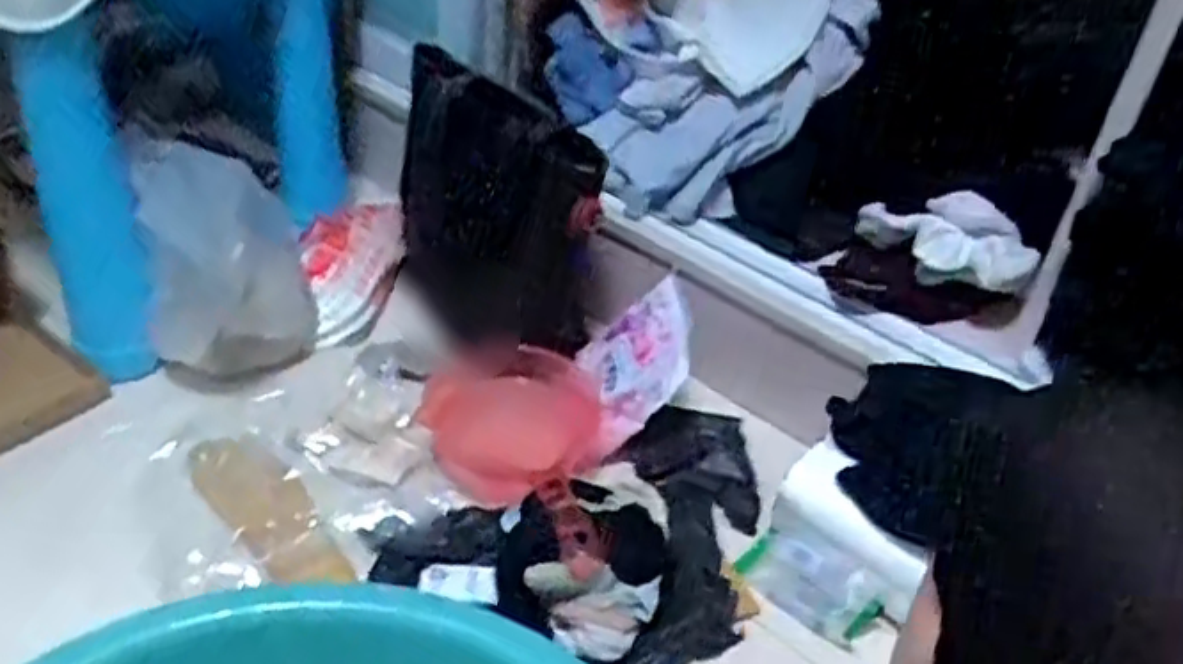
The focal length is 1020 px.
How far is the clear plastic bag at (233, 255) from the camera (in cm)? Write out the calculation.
Edge pixels: (215, 152), (215, 377)
Physical size ≈ 20.8 cm
Apparent size = 377 - 152 = 225 px
Distance = focal length × physical size / apparent size = 1020 × 20.8 / 225 = 94.3 cm
